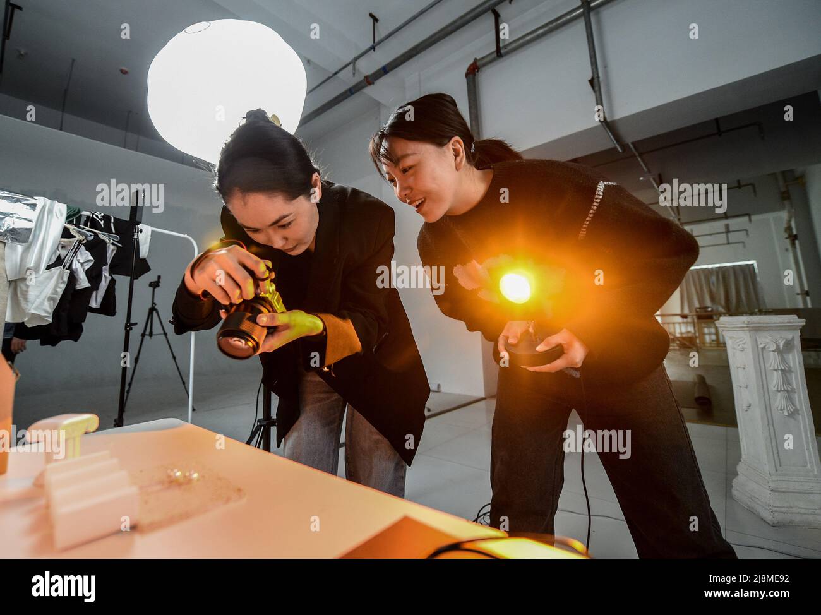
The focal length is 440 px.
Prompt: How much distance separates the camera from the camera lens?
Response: 2.5 feet

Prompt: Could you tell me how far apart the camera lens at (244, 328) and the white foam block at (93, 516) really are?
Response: 1.1 feet

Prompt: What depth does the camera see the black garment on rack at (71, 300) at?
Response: 8.2 feet

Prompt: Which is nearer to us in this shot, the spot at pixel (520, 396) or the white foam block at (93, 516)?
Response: the white foam block at (93, 516)

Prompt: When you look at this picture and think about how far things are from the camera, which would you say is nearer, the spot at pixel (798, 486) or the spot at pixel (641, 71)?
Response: the spot at pixel (798, 486)

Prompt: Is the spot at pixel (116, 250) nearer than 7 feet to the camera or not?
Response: no

